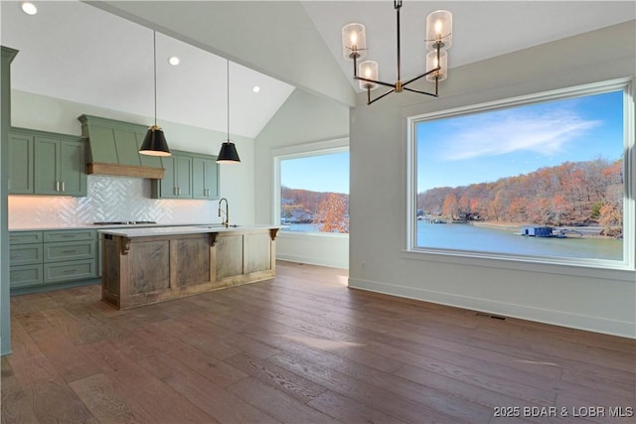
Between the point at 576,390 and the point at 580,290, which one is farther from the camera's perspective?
the point at 580,290

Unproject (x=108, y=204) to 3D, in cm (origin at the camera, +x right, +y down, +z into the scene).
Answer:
(-373, -14, 577)

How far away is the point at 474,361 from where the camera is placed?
99.4 inches

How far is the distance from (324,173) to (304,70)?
3.02m

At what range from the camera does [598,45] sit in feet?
10.2

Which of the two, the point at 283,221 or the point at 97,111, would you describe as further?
the point at 283,221

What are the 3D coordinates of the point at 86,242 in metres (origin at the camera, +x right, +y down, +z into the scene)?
(-3.58, 0.48, 5.01)

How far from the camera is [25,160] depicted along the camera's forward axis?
460 centimetres

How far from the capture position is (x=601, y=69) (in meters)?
3.08

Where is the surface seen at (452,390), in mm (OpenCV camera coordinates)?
(888, 1180, 2133)

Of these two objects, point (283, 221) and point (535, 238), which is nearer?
point (535, 238)

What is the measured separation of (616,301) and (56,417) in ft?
14.7

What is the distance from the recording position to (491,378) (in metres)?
2.28

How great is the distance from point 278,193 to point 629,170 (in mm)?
6079

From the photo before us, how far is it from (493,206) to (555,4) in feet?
6.80

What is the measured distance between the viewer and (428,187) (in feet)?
14.3

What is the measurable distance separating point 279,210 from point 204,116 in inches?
104

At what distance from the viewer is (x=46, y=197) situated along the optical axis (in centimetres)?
507

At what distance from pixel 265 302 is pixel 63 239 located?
3258 mm

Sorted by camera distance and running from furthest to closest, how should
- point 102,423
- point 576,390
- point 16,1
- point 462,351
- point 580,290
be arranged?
1. point 16,1
2. point 580,290
3. point 462,351
4. point 576,390
5. point 102,423

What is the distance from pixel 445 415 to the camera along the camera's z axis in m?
1.88

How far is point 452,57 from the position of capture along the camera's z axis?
12.6 feet

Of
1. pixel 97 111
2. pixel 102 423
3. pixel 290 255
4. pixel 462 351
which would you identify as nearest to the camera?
pixel 102 423
